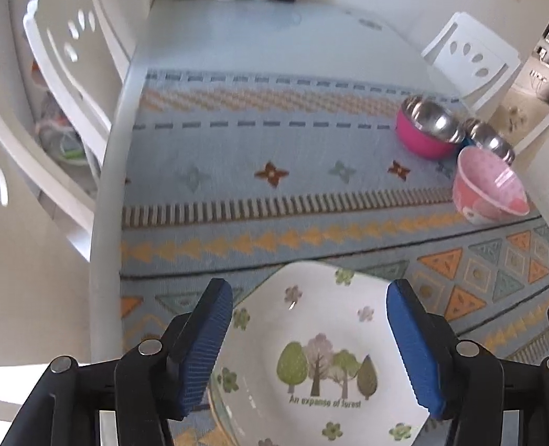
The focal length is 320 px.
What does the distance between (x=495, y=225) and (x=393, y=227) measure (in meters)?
0.206

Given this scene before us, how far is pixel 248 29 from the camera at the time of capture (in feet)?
2.196

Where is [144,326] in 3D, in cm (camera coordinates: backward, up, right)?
(-27.0, -9.6, -12.1)

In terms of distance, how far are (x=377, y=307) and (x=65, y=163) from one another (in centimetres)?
134.2

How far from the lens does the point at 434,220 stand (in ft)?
1.345

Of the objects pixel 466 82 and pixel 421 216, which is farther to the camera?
pixel 466 82

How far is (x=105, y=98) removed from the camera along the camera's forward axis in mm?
620

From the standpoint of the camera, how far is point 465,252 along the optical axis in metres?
0.386

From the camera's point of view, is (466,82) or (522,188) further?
(466,82)

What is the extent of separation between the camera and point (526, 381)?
0.188 feet

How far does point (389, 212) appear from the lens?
15.91 inches

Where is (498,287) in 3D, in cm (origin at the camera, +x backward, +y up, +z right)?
(-36.0, -9.6, 30.6)

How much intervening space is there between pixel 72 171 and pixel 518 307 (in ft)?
4.868

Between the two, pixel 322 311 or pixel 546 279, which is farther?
pixel 546 279

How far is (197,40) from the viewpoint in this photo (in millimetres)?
593

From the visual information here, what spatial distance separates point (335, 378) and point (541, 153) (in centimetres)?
91.6

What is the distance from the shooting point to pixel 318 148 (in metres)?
0.451
